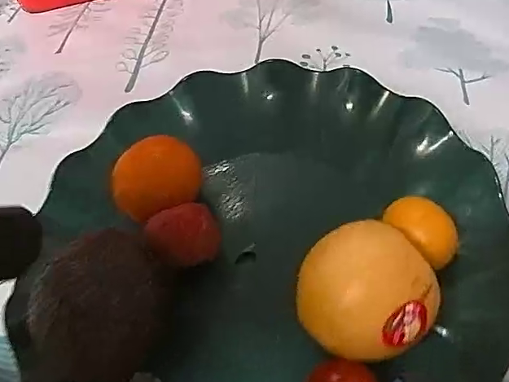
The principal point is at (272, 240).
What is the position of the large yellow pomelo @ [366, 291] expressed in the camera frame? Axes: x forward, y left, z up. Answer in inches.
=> (6.9, -1.3, -0.5)
